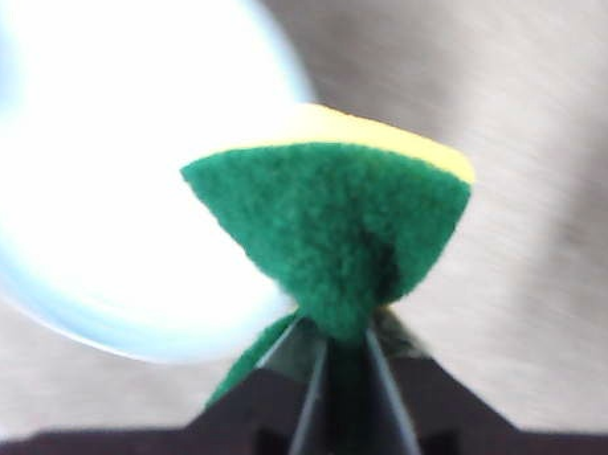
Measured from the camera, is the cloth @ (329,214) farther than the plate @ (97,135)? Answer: No
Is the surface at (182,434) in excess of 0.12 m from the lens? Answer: No
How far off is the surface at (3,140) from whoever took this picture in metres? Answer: 0.272
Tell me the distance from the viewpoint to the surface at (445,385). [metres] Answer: 0.092
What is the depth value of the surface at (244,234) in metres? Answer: 0.119
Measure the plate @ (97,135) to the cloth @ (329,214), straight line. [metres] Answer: 0.181
